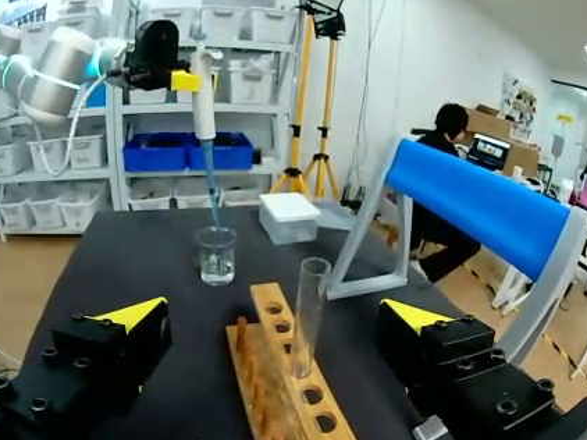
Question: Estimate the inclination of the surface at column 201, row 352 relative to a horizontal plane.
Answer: About 0 degrees

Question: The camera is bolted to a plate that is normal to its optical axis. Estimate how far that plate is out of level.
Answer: About 64 degrees

